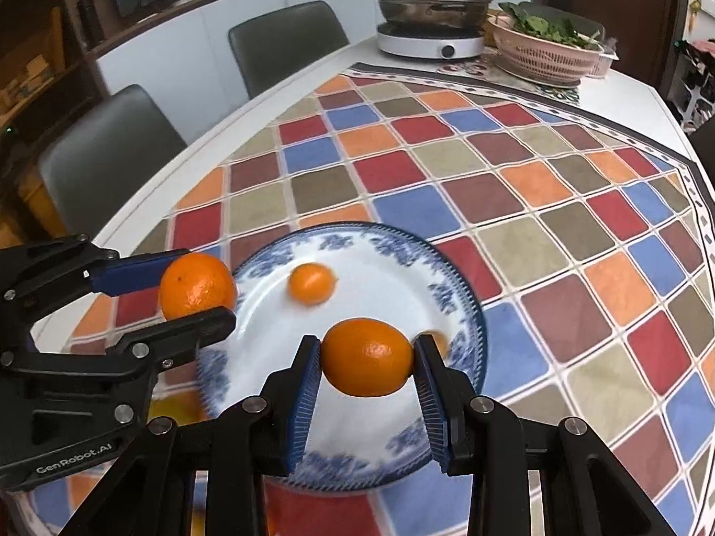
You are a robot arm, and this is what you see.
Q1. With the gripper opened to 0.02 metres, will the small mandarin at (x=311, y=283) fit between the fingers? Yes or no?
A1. no

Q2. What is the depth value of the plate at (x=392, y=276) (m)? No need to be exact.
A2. 0.26 metres

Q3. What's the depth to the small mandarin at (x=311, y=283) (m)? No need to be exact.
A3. 0.24 metres

